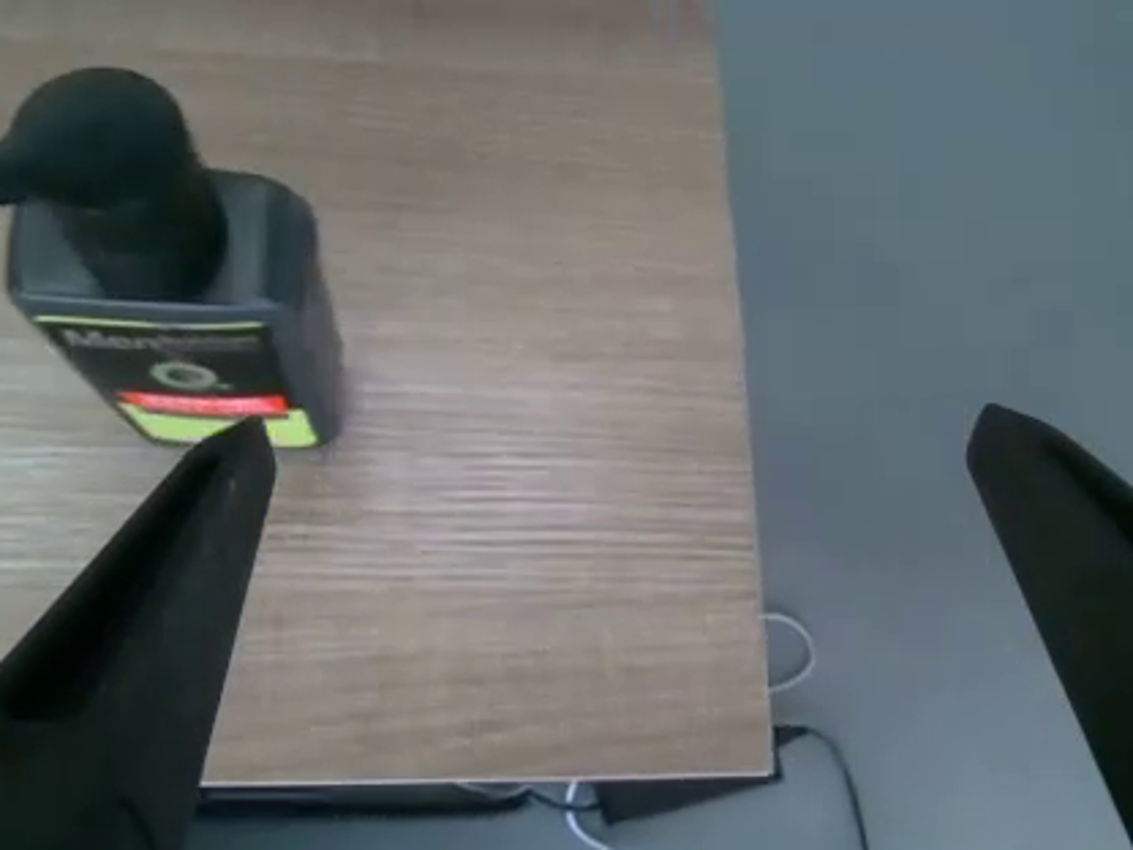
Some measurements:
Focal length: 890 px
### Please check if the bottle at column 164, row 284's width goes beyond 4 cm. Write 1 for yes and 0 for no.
1

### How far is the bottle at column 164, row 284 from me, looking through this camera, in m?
The distance between the lens and the bottle at column 164, row 284 is 0.195 m.

